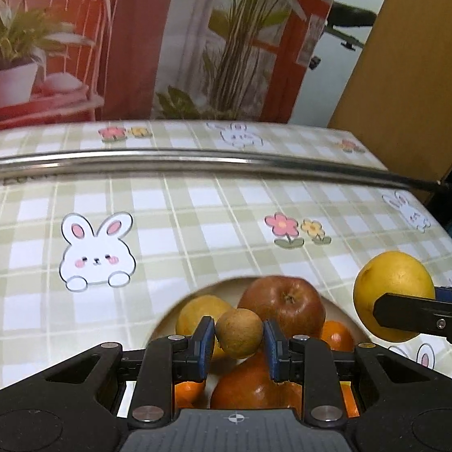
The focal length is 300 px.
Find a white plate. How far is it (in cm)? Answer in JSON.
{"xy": [166, 327], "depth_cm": 19.8}
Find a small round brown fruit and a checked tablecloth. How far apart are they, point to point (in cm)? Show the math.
Small round brown fruit: at (239, 331), depth: about 14.1 cm
Checked tablecloth: at (182, 225), depth: about 30.0 cm
Gap across the image: about 8.4 cm
Depth gap = 30.0 - 14.1 = 15.9 cm
Distance = sqrt(gap across the image^2 + depth gap^2) = sqrt(8.4^2 + 15.9^2) = 18.0 cm
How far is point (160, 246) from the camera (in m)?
0.28
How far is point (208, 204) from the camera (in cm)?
33.2
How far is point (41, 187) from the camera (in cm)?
28.1
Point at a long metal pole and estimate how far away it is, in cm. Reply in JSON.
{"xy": [182, 164], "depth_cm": 34.6}
